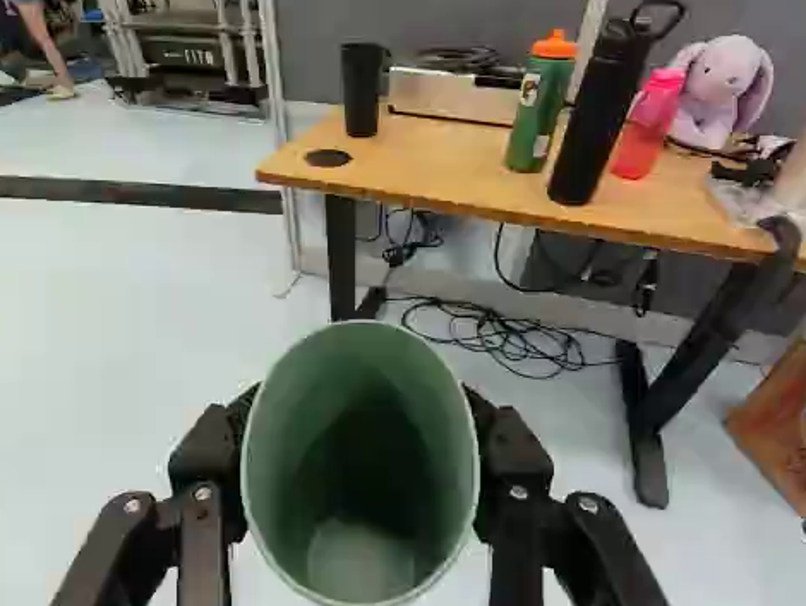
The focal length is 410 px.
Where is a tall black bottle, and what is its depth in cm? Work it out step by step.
Pixel: (613, 74)
Edges: (581, 83), (628, 107)
Span in the image = √((628 − 581)² + (107 − 83)²) = 53 px
True span ≈ 7.2 cm
Distance from the camera = focal length × true span ÷ span in the image = 410 × 7.2 ÷ 53 = 55.7 cm
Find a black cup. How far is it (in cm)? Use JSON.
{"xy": [360, 57], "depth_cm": 78.1}
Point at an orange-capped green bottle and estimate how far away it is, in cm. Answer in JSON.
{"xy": [551, 57], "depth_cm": 63.4}
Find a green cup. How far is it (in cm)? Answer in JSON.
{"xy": [360, 467], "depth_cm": 21.4}
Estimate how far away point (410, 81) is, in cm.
97.0
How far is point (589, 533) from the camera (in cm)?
10.9
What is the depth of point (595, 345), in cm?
136.2
